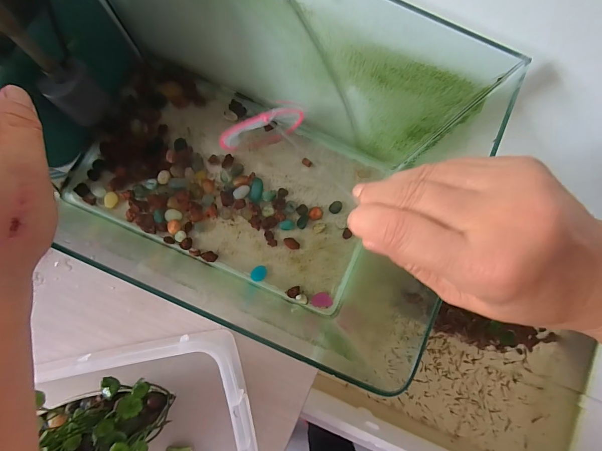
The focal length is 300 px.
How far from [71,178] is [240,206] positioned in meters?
0.226

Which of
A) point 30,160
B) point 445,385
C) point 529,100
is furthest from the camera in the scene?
point 445,385

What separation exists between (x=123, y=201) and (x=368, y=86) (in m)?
0.342

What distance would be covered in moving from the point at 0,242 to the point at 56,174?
1.003 feet

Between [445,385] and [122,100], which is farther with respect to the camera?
[445,385]

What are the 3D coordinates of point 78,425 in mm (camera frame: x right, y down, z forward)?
(-227, 204, 302)

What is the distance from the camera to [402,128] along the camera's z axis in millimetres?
327

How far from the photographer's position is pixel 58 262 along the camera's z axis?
405 millimetres

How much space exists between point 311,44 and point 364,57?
0.172ft

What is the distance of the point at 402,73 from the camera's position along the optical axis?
0.831 feet

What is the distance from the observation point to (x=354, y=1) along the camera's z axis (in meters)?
0.225

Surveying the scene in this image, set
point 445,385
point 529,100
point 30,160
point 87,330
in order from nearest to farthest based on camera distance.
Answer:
point 30,160 → point 529,100 → point 87,330 → point 445,385

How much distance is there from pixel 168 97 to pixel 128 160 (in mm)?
108

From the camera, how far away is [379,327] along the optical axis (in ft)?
1.928

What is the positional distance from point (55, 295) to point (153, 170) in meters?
0.212

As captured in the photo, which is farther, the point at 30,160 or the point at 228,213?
the point at 228,213

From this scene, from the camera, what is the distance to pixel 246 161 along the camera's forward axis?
0.424 meters

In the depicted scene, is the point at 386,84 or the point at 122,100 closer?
the point at 386,84

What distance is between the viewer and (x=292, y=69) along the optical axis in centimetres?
32.1

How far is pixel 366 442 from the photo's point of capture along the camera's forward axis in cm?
44.6

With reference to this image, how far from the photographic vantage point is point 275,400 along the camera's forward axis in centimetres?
39.4

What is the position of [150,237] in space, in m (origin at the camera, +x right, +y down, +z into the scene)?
(-0.201, 0.016, 0.395)

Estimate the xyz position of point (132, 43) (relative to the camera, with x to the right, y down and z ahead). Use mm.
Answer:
(-225, -243, 395)
